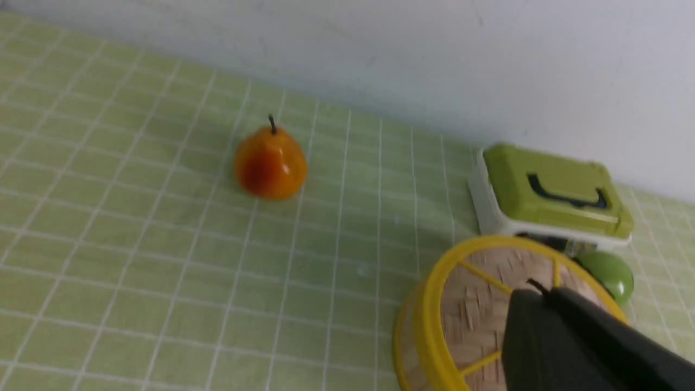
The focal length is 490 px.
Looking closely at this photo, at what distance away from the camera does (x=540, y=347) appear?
0.09 meters

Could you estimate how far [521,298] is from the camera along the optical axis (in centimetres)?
10.9

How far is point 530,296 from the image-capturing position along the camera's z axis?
0.11m

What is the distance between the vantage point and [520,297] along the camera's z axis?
110mm

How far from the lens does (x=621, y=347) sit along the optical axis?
0.298 feet

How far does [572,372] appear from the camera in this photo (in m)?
0.09

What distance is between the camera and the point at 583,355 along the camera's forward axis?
0.292ft
